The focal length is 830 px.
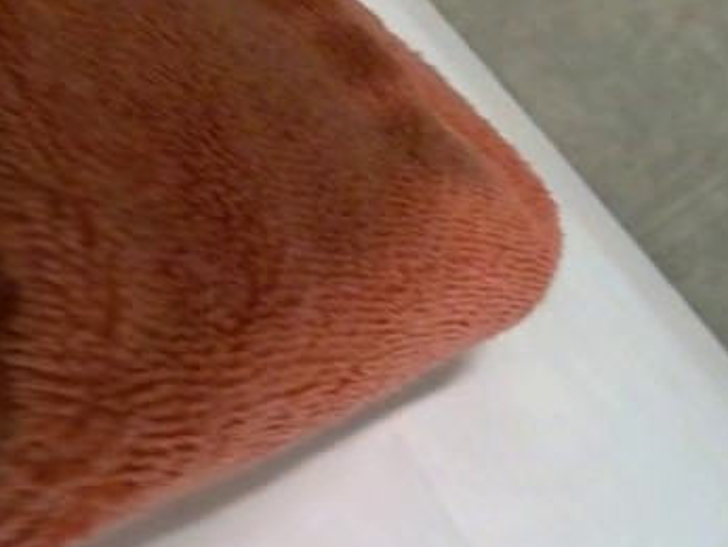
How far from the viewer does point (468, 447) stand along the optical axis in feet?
0.783

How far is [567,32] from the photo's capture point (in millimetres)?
748

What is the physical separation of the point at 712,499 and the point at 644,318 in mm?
160

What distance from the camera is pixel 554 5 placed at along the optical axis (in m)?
0.753

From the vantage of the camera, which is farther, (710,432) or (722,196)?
(722,196)

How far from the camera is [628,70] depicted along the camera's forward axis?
723 mm

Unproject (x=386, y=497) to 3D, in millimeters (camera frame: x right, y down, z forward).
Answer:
(5, 53, 199)

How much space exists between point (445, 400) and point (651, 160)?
0.529 m

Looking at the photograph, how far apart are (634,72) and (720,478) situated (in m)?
0.418

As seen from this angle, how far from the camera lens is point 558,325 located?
14.63 inches

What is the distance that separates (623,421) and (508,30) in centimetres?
51.1

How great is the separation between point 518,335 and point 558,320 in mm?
56

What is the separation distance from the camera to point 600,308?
0.448m

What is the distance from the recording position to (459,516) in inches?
8.42

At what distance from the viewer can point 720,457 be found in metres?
0.428

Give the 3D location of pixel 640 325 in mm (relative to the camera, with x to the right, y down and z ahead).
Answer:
(153, 28, 486)

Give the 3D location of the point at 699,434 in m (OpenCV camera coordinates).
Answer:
(0.160, 0.077, 0.425)

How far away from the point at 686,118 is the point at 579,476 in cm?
50.0

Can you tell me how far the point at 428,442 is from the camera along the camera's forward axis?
225 mm
